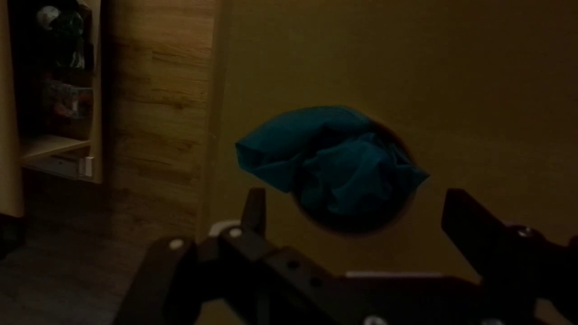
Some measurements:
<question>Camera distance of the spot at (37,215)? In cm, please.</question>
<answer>146.8 cm</answer>
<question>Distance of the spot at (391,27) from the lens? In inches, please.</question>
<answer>13.9 in</answer>
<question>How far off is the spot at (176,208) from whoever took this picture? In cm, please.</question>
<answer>133.6 cm</answer>
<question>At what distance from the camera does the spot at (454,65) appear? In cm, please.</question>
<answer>35.1 cm</answer>
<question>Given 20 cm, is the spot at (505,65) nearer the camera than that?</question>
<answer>No</answer>
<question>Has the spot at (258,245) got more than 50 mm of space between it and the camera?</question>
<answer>Yes</answer>
